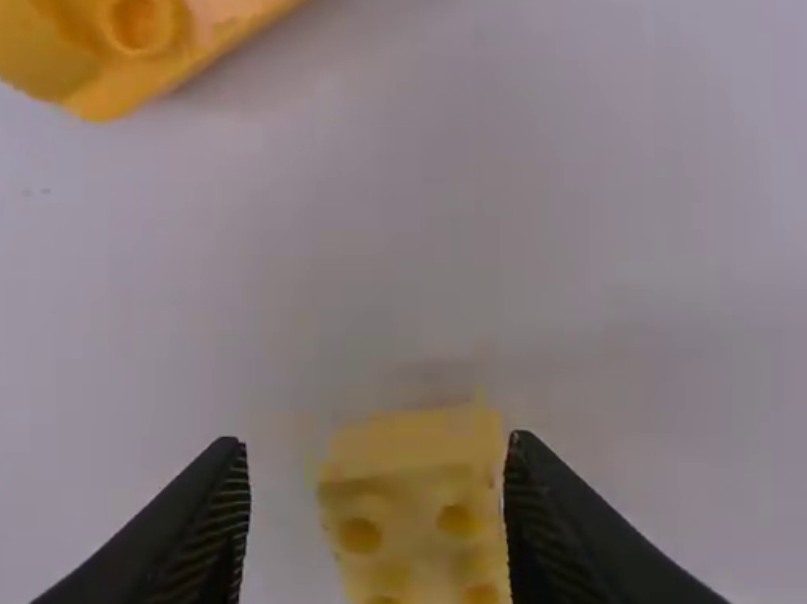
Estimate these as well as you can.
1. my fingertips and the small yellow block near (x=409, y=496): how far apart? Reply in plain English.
1.4 centimeters, roughly.
